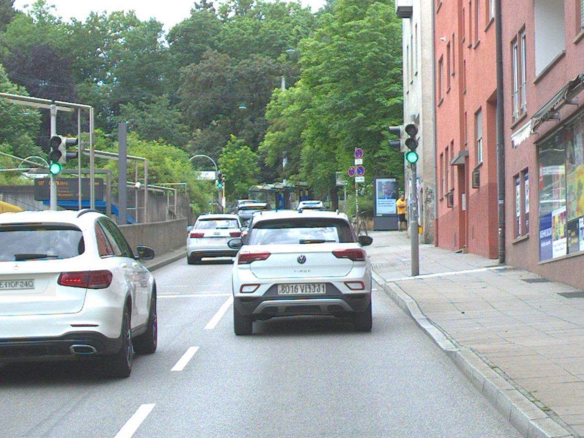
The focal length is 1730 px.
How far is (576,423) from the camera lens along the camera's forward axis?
11440 mm

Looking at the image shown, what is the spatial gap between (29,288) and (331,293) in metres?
6.10

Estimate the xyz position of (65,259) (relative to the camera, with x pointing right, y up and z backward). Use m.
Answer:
(-2.08, -0.37, -15.99)

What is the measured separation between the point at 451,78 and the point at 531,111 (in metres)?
19.5

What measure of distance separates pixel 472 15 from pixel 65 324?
33.2m

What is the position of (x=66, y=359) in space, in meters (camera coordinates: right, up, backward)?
(-2.00, -1.24, -15.41)

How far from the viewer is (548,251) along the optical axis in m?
32.3

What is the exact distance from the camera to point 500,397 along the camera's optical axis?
1377cm

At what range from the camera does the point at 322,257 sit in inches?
821

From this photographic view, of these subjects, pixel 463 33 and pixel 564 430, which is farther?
pixel 463 33

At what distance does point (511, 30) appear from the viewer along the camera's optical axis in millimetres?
38298

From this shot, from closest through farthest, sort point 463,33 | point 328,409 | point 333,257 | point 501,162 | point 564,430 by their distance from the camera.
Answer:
point 564,430
point 328,409
point 333,257
point 501,162
point 463,33

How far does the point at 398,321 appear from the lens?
24.5 m

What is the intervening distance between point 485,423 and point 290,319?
824cm

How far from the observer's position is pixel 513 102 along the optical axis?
131 feet

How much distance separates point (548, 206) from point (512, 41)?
6874mm

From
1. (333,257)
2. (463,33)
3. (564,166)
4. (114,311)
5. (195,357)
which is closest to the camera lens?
(114,311)

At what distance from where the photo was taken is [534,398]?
517 inches

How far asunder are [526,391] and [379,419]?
1.25 m

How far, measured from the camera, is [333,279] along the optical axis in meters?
20.8

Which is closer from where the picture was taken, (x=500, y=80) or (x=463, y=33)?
(x=500, y=80)

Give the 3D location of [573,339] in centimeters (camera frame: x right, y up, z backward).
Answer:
(309, -132, -1883)

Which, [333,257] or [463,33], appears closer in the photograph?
[333,257]
